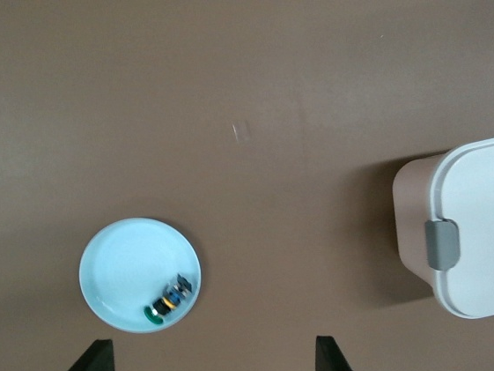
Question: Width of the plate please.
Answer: 0.187 m

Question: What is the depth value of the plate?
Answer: 0.541 m

